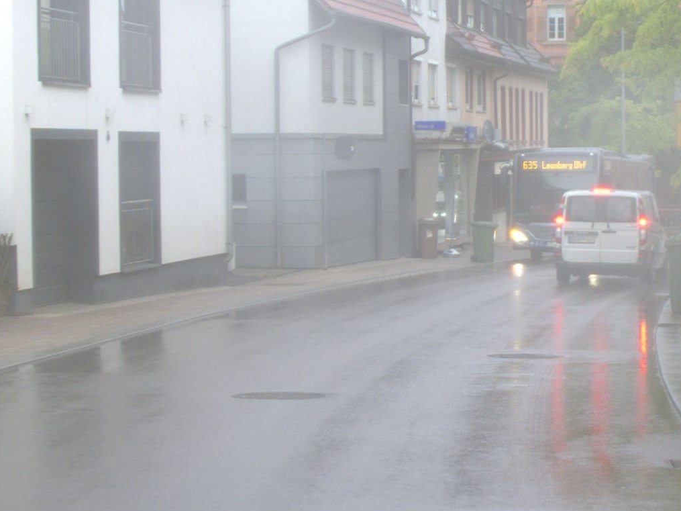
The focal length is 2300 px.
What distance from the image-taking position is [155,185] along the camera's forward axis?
37.9m

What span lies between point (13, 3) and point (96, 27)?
10.5 ft

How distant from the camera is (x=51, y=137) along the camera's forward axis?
3219 cm

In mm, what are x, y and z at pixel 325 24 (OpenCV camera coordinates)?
(-332, -5008, 50283)

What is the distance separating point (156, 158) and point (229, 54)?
174 inches

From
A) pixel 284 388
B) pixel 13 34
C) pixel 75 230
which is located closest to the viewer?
pixel 284 388

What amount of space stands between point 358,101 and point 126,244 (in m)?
18.2

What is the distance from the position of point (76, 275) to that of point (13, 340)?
8204mm

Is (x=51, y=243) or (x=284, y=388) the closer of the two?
(x=284, y=388)

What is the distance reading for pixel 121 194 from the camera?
1395 inches

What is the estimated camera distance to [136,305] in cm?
3484

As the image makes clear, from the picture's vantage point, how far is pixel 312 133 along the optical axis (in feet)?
165

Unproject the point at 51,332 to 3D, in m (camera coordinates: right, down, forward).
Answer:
(-3.50, 0.93, 27.97)

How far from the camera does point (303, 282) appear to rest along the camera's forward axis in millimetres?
44301

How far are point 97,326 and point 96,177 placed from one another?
600 centimetres

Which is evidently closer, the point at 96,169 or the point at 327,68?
the point at 96,169

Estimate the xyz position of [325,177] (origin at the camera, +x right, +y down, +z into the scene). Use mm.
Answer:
(-325, -1700, 50415)

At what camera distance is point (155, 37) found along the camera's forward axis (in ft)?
124

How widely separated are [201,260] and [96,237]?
4885 mm

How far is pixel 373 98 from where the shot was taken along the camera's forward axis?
55.3 m

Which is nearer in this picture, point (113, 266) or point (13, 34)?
point (13, 34)

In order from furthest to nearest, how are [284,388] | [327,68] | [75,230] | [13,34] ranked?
[327,68]
[75,230]
[13,34]
[284,388]

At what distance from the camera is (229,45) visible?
41677 millimetres
